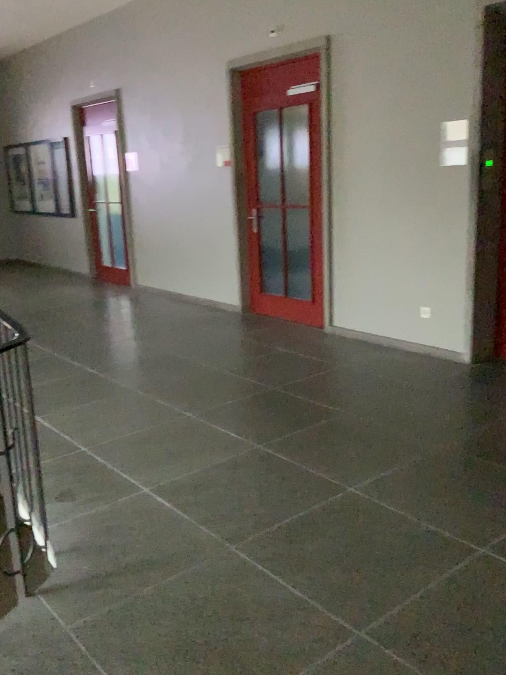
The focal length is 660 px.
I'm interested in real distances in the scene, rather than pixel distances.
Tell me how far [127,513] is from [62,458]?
30.5 inches

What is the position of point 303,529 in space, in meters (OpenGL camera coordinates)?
(0.21, -0.78, -2.71)

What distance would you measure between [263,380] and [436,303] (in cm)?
143

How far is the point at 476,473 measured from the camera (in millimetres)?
3105

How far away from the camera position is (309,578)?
2.38 meters

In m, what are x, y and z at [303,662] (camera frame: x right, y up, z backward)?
(0.15, -0.97, -1.98)

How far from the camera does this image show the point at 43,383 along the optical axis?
475cm

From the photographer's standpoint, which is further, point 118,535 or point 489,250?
point 489,250

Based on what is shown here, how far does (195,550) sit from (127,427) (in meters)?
1.45

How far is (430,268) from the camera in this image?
4.86m

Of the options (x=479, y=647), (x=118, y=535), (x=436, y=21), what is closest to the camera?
(x=479, y=647)

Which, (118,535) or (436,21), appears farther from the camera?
(436,21)

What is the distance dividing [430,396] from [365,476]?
1220mm

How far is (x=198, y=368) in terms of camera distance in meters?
4.96

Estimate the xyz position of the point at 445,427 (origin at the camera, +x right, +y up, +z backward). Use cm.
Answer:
(108, -50, -368)

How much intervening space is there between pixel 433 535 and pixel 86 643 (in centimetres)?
135

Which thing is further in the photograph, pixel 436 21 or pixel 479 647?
pixel 436 21

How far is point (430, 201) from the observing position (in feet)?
15.6

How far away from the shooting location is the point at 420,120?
466 cm

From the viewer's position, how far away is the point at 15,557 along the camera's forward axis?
2.38m

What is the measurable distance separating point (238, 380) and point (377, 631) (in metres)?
2.68

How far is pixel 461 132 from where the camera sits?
14.6ft

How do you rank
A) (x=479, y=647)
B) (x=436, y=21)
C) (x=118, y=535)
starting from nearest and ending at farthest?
1. (x=479, y=647)
2. (x=118, y=535)
3. (x=436, y=21)
